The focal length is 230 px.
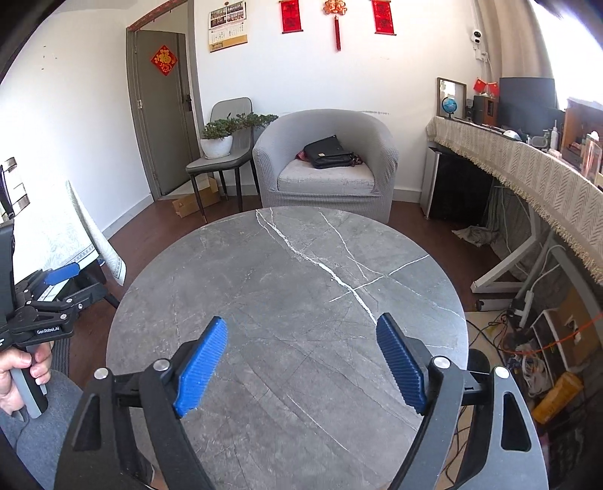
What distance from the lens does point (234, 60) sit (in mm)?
1199

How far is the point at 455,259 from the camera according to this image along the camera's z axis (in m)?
1.068

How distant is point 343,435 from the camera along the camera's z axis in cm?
14.6

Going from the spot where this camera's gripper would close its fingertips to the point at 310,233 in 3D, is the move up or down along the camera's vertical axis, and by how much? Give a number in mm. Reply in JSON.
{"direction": "up", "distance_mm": 72}

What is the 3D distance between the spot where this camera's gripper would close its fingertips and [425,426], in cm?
9.3

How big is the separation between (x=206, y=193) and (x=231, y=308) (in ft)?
5.756

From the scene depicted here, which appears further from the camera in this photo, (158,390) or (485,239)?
(485,239)

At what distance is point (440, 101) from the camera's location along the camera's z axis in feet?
3.630

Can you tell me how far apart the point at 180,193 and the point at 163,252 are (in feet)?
7.052

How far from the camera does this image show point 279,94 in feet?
4.393

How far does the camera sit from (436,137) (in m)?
1.217

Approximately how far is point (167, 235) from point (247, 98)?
114.9 centimetres

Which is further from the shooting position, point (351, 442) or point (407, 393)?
point (351, 442)

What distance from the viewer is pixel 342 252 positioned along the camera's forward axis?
343 mm

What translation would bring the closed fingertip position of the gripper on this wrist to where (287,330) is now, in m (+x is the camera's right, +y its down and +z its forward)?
(-0.016, 0.046, 0.111)

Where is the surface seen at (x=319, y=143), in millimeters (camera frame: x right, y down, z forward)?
(114, -703, 1344)

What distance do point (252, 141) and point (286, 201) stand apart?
0.658 m

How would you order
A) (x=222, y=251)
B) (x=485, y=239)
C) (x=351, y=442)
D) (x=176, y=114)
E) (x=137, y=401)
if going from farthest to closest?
(x=176, y=114) → (x=485, y=239) → (x=222, y=251) → (x=351, y=442) → (x=137, y=401)

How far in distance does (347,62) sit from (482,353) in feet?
5.773

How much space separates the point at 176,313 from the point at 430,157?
5.280ft

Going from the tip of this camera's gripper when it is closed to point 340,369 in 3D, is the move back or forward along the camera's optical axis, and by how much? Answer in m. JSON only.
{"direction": "forward", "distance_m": 0.070}

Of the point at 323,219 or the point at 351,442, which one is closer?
the point at 351,442

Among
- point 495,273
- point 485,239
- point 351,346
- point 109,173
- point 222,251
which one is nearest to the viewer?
point 351,346

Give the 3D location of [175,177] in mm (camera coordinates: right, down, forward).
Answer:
(-1469, -897, 2327)

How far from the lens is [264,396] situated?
180 mm

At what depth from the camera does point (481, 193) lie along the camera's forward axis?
1163 millimetres

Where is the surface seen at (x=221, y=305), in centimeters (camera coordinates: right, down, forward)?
(-9.9, 6.5, 27.3)
